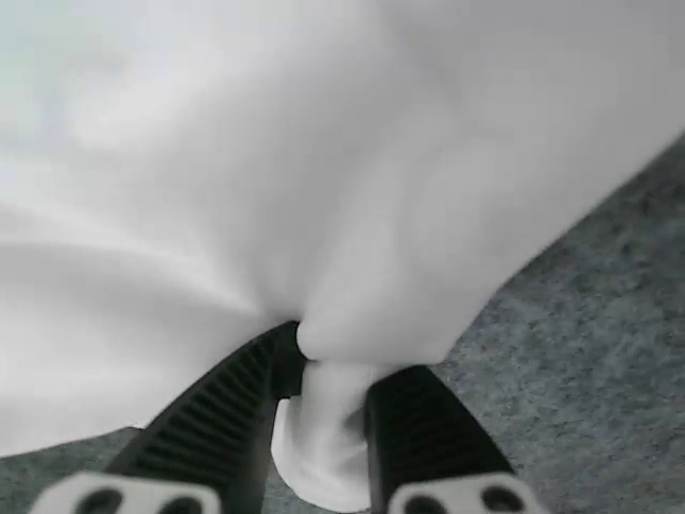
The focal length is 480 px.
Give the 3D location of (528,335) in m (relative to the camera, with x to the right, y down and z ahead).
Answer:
(0.044, 0.020, 0.123)

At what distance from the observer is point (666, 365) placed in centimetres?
13.7

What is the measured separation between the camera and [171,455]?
0.342 feet

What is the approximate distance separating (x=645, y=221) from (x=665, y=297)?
2.8cm

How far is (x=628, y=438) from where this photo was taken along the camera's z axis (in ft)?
0.53

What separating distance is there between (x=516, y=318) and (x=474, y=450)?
3.2 centimetres

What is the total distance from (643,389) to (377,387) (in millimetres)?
80

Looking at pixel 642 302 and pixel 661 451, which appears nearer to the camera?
pixel 642 302

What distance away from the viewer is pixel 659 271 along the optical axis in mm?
111

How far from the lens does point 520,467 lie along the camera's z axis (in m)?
0.17

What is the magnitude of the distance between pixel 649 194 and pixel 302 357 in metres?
0.10

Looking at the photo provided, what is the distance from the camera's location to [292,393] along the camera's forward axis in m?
0.15

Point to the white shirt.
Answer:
(321,161)

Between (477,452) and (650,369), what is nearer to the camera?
(477,452)

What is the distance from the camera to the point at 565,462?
17.0cm

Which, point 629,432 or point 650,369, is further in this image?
point 629,432

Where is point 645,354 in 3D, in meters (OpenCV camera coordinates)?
(0.080, 0.027, 0.132)

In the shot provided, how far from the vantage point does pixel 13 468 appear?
15.0cm
